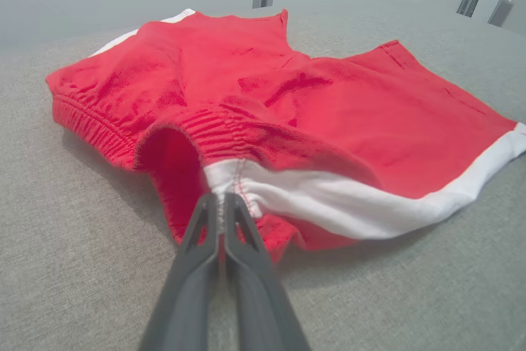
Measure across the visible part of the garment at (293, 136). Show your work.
True size: about 29.9 cm
Edge pixels: (52, 94), (495, 172)
Size in pixels = sqrt((495 - 52)^2 + (172 - 94)^2) = 450 px
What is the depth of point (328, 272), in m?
0.165
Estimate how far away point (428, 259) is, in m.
0.176
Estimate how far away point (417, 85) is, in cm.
27.8
